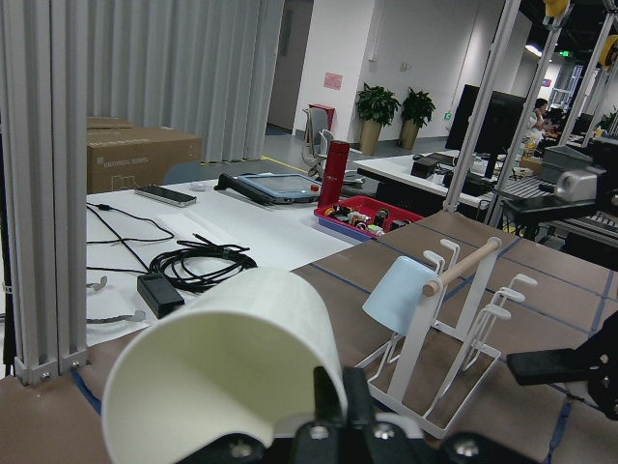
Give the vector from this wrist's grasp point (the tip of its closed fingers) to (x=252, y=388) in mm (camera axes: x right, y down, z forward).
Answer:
(-39, 13, 44)

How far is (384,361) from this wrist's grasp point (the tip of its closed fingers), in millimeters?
439

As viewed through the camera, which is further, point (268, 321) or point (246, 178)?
point (246, 178)

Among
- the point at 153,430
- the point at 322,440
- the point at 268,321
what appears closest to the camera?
the point at 322,440

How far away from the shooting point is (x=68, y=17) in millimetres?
364

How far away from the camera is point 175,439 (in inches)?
6.40

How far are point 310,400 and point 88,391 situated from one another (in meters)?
0.384

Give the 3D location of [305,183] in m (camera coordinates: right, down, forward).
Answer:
(-0.021, -0.179, 1.579)

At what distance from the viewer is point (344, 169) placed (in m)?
1.406

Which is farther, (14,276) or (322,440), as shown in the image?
(14,276)

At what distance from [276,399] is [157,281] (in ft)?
2.162

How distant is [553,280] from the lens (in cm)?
103.3

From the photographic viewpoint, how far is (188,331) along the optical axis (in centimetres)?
18.9

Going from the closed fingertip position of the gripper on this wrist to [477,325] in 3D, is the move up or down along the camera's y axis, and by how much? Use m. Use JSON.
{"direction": "down", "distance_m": 0.046}

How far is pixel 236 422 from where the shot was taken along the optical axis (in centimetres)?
18.6

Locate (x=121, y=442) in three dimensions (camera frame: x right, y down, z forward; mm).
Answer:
(-59, 65, 139)

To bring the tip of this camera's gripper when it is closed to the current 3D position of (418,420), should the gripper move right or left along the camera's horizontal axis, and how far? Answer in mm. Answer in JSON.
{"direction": "right", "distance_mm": 114}

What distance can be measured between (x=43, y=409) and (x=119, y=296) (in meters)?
0.359

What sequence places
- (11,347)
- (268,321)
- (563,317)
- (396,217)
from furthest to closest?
1. (396,217)
2. (563,317)
3. (11,347)
4. (268,321)

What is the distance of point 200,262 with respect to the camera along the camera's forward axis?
0.951 meters

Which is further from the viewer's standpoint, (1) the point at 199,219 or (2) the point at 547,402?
(1) the point at 199,219

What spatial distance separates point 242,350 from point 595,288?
1076 millimetres

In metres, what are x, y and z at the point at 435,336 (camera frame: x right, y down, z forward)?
(0.198, 0.163, 0.711)

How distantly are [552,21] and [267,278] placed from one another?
6.072ft

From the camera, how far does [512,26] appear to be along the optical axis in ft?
3.895

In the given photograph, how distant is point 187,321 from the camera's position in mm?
189
